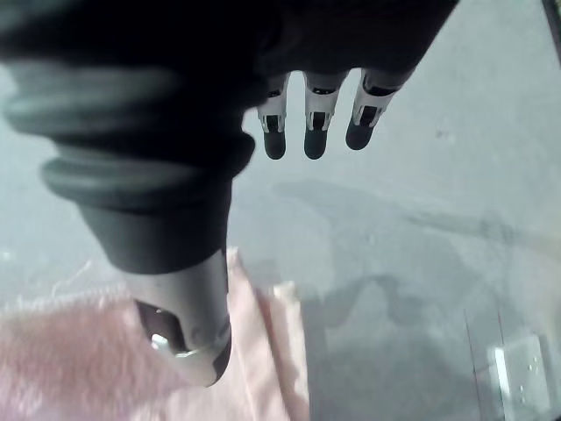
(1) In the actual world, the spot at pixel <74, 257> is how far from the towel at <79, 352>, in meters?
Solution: 0.055 m.
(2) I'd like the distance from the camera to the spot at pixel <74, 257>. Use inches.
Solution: 6.4 in.
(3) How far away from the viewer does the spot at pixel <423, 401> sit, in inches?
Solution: 9.7 in.
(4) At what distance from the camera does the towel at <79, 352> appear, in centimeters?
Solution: 15.3 cm.
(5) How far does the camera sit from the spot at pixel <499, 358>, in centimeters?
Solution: 30.1 cm.
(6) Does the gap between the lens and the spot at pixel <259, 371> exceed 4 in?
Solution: Yep.
